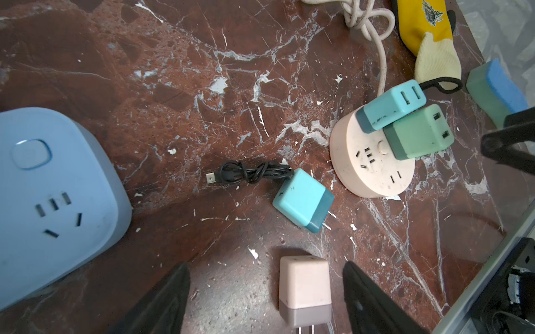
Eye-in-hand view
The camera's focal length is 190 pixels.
Distance from the claw tips to the pink plug at pixel (304, 285) is estimated at 81 millimeters.
Distance from the claw tips to the big blue power strip is estimated at 131 millimeters.
Distance from the claw tips to the loose teal plug at pixel (303, 199) is estimated at 85 millimeters.
